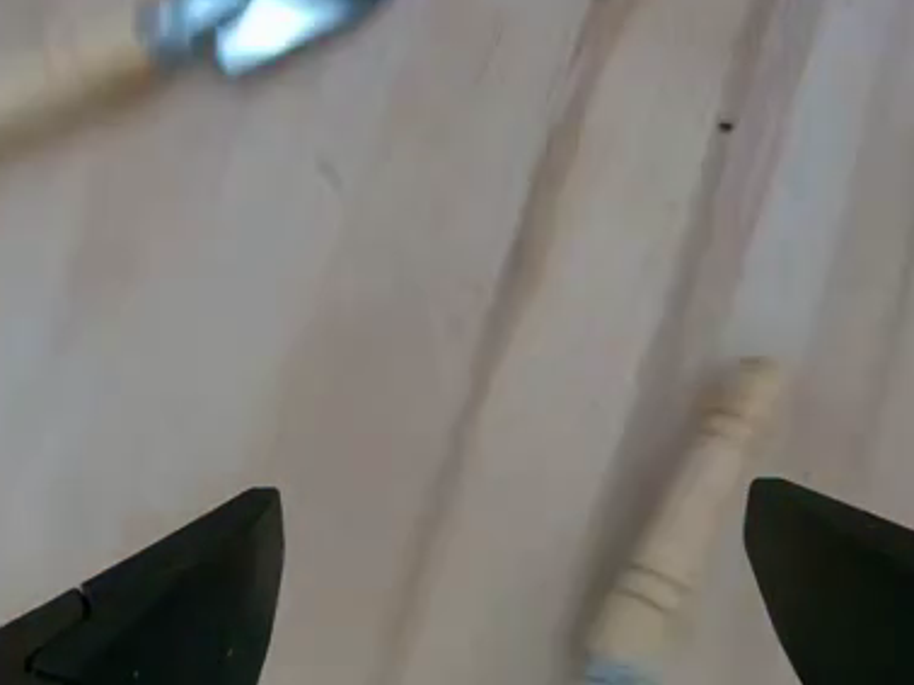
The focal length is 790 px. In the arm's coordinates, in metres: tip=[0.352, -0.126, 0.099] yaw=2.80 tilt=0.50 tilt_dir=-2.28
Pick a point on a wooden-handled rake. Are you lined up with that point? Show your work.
Wooden-handled rake: pixel (673, 533)
Spot straight below the gripper: (401, 490)
Error right in the picture ~ 0.070 m
Error up in the picture ~ -0.011 m
Picture right, in the arm's axes = (cos(yaw), sin(yaw)) = (cos(2.80), sin(2.80)) = (-0.942, 0.335)
Picture up, in the arm's axes = (-sin(yaw), cos(yaw)) = (-0.335, -0.942)
Move = error right * picture right + error up * picture up = 0.070 * (-0.942, 0.335) + (-0.011) * (-0.335, -0.942) = (-0.062, 0.034) m
New position = tip + move = (0.352, -0.126) + (-0.062, 0.034) = (0.290, -0.092) m
Length of the move = sqrt((-0.062)**2 + 0.034**2) = 0.071 m
Lined up (within 0.02 m)? 0.071 >= 0.02, so no
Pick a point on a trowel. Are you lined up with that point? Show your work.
Trowel: pixel (117, 64)
Spot straight below the gripper: (401, 490)
Error right in the picture ~ -0.078 m
Error up in the picture ~ 0.115 m
Picture right, in the arm's axes = (cos(yaw), sin(yaw)) = (cos(2.80), sin(2.80)) = (-0.942, 0.335)
Picture up, in the arm's axes = (-sin(yaw), cos(yaw)) = (-0.335, -0.942)
Move = error right * picture right + error up * picture up = -0.078 * (-0.942, 0.335) + 0.115 * (-0.335, -0.942) = (0.035, -0.134) m
New position = tip + move = (0.352, -0.126) + (0.035, -0.134) = (0.387, -0.260) m
Length of the move = sqrt(0.035**2 + (-0.134)**2) = 0.138 m
Lined up (within 0.02 m)? 0.138 >= 0.02, so no
